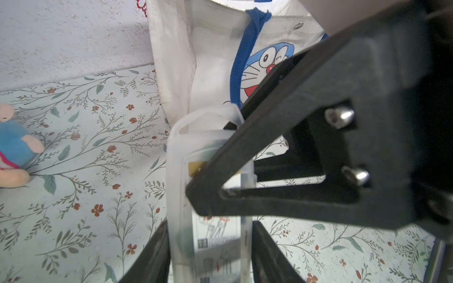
### How far ahead along the tool axis is the canvas bag at x=197, y=30 from the TCP, in inches? Reply in plain English.
About 5.3 inches, forward only.

### Tell me how to nudge the arm so it's aiming right at the canvas bag at x=197, y=30. I need it in inches. Reply in plain English.
Move 0.8 inches left and 4.3 inches up to align with the canvas bag at x=197, y=30.

